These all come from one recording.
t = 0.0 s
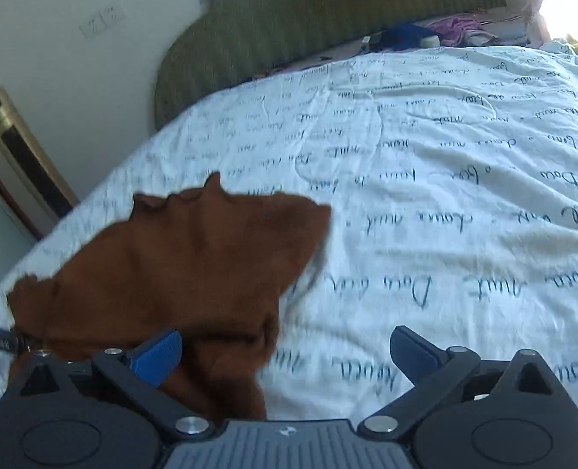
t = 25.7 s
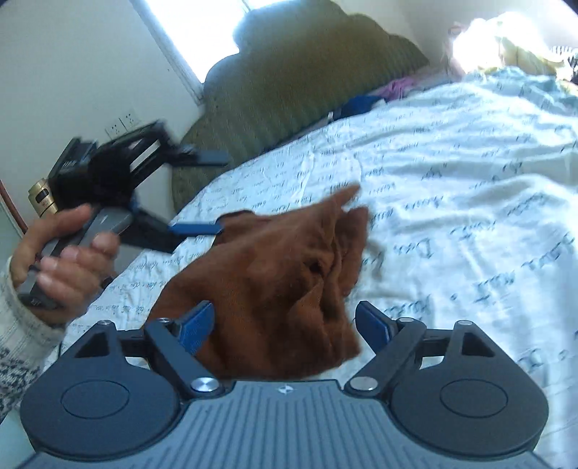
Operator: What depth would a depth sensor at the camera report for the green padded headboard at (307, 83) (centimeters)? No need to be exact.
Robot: It's 130 centimeters away.
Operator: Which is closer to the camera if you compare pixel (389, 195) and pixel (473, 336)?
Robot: Pixel (473, 336) is nearer.
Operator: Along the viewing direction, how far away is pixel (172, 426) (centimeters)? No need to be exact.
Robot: About 4 centimeters.
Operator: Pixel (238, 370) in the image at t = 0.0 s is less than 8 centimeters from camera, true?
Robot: No.
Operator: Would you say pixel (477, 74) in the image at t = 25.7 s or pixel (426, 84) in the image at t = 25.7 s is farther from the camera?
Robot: It would be pixel (426, 84) in the image at t = 25.7 s.
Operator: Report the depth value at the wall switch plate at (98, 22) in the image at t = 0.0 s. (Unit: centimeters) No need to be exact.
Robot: Maybe 86 centimeters.
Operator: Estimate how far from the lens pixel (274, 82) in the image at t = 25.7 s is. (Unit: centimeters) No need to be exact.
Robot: It's roughly 123 centimeters from the lens.
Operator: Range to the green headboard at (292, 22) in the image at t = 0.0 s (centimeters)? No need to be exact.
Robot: 109 centimeters, roughly.
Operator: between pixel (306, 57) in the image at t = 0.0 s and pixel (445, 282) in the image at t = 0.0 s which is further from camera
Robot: Pixel (306, 57) in the image at t = 0.0 s.
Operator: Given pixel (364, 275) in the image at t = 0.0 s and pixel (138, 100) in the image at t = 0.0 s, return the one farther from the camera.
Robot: Pixel (138, 100) in the image at t = 0.0 s lies farther out.
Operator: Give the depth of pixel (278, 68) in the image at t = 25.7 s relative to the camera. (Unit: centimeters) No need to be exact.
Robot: Close to 122 centimeters.
